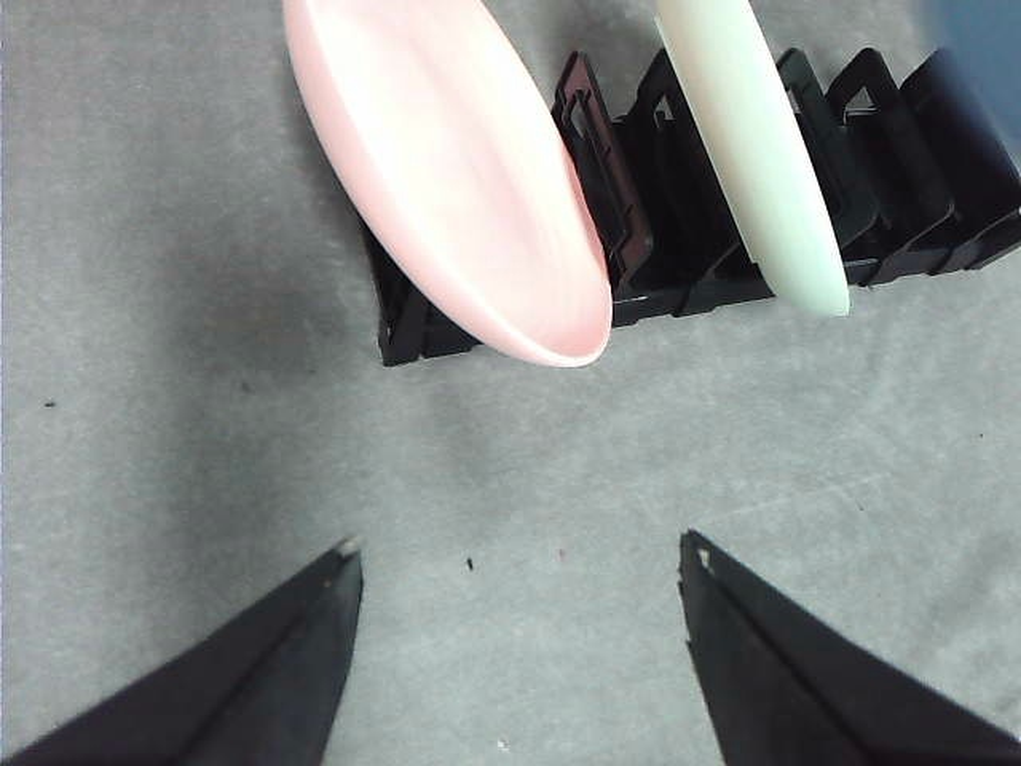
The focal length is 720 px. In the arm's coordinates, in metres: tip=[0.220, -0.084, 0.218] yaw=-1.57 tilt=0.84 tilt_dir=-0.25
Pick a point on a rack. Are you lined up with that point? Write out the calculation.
Rack: pixel (697, 219)
Where the gripper would land if it went straight down: (397, 662)
Gap right in the image ≈ 0.125 m
Gap up in the image ≈ 0.200 m
Image right, in the arm's axes = (cos(yaw), sin(yaw)) = (cos(-1.57), sin(-1.57)) = (0.001, -1.000)
Image up, in the arm's axes = (-sin(yaw), cos(yaw)) = (1.000, 0.001)
Move = gap right × image right + gap up × image up = 0.125 × (0.001, -1.000) + 0.200 × (1.000, 0.001) = (0.200, -0.125) m
New position = tip + move = (0.220, -0.084) + (0.200, -0.125) = (0.420, -0.209) m
Length of the move = √(0.200² + (-0.125)²) = 0.236 m
Lined up (within 0.02 m)? 0.236 ≥ 0.02, so no
